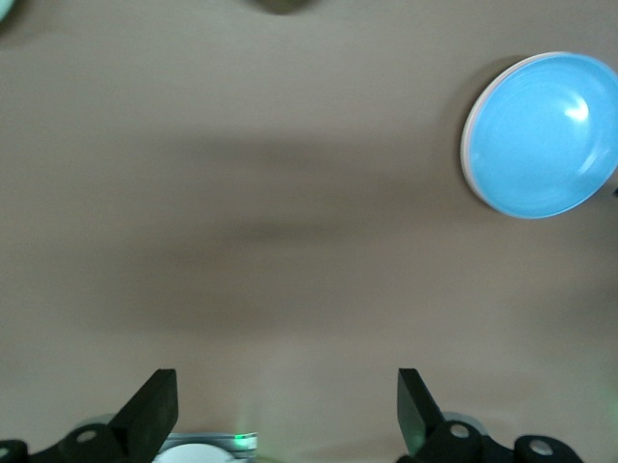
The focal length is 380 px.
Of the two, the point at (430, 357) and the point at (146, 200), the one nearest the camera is the point at (146, 200).
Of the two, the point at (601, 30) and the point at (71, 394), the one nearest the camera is the point at (601, 30).
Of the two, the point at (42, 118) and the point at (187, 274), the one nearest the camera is the point at (42, 118).
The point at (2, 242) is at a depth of 48 cm.
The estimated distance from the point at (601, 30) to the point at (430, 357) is 51 cm.
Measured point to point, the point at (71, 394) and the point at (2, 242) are 27 cm apart.
